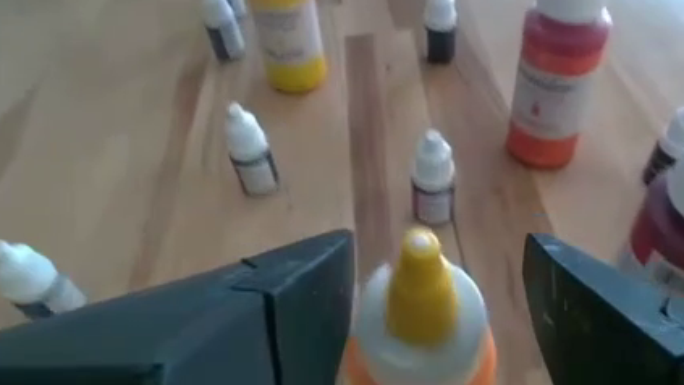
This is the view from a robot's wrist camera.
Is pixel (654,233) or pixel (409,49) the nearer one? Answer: Pixel (654,233)
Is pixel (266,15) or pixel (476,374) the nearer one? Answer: Pixel (476,374)
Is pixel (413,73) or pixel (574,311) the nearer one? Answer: Pixel (574,311)
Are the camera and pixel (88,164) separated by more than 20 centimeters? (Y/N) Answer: Y
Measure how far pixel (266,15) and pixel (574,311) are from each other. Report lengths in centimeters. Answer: 23.7 centimeters
